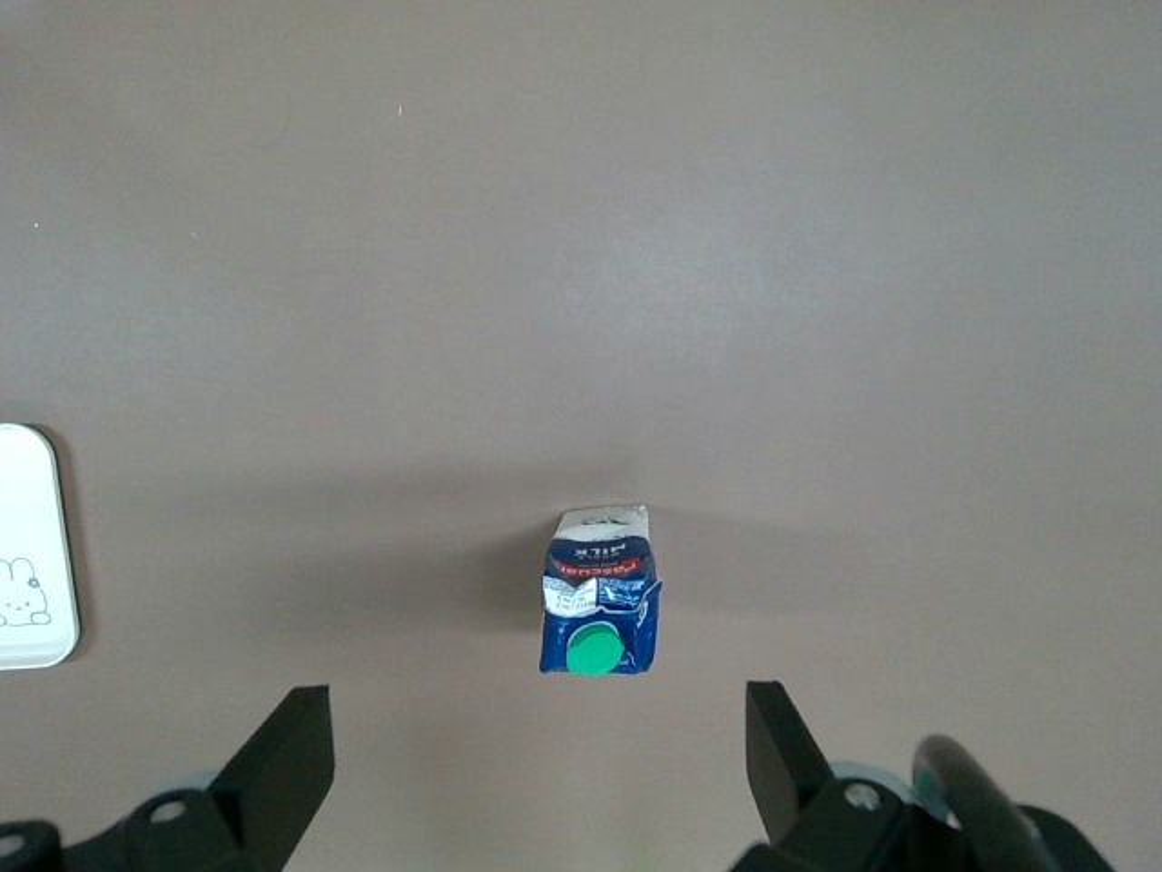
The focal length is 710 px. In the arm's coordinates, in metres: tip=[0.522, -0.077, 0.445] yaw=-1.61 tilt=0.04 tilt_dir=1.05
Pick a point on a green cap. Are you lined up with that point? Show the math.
Green cap: at (594, 653)
Where the gripper would land: (585, 457)
Gap right in the image ≈ 0.009 m
Gap up in the image ≈ -0.092 m
Image right, in the arm's axes = (cos(yaw), sin(yaw)) = (cos(-1.61), sin(-1.61)) = (-0.039, -0.999)
Image up, in the arm's axes = (-sin(yaw), cos(yaw)) = (0.999, -0.039)
Move = gap right * image right + gap up * image up = 0.009 * (-0.039, -0.999) + (-0.092) * (0.999, -0.039) = (-0.092, -0.005) m
New position = tip + move = (0.522, -0.077) + (-0.092, -0.005) = (0.430, -0.082) m
Length of the move = sqrt((-0.092)^2 + (-0.005)^2) = 0.092 m
Lined up (within 0.02 m)? 0.092 >= 0.02, so no
